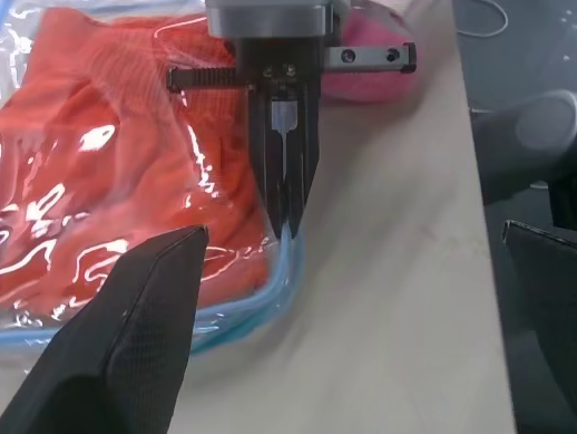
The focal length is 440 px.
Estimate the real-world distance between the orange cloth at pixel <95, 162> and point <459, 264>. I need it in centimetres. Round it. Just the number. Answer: 21
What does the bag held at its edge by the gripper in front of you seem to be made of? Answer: Clear plastic
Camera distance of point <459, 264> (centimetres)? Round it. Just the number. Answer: 25
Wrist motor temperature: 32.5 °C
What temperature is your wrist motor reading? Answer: 32.5 °C
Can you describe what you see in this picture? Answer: A robot gripper with dark, narrow fingers is at the blue edge of a clear bag holding something orange and fabric-like on a pale table, with a pink item behind it and dark gripper fingers in the foreground.
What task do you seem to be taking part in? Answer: Handling a clear bag, perhaps to open or seal it along its blue edge.
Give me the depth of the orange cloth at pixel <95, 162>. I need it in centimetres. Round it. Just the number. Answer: 23
